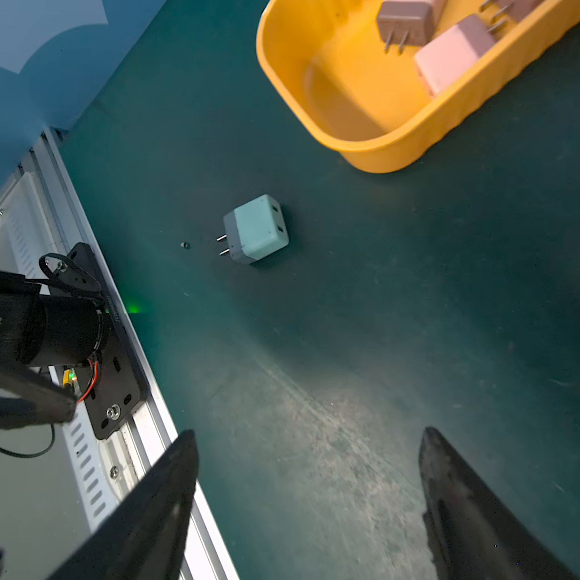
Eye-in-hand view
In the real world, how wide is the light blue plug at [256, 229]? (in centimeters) 5.1
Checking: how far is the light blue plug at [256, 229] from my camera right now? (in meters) 0.272
